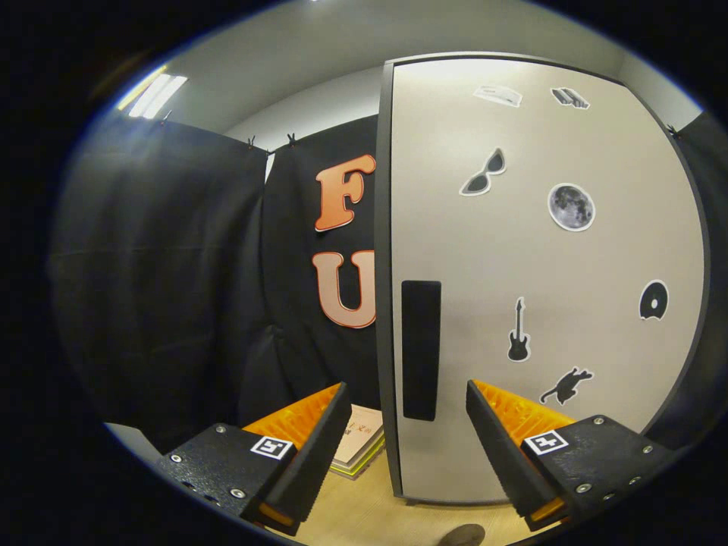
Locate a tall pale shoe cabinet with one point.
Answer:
(580, 250)

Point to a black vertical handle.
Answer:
(421, 349)

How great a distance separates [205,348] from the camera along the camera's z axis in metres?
0.81

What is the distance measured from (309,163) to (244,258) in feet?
1.75

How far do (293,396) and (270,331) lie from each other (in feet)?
1.15

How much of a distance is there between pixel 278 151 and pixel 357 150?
489 mm

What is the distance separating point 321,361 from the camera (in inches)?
36.60

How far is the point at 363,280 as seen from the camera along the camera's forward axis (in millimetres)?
836

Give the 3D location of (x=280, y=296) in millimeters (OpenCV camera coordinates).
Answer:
(-353, 106, 996)

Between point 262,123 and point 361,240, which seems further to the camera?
point 262,123

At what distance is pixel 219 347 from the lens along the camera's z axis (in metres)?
0.86

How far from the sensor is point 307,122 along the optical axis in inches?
40.24

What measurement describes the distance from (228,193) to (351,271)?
694 mm

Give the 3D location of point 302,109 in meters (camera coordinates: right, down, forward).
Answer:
(-0.394, -1.032, 1.062)

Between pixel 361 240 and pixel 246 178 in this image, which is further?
pixel 246 178

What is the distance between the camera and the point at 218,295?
0.90m

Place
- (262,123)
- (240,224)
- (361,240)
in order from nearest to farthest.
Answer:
(361,240), (240,224), (262,123)

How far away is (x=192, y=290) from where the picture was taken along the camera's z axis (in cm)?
80.5

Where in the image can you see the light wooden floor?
(368, 516)

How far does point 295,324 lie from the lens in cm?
97.0
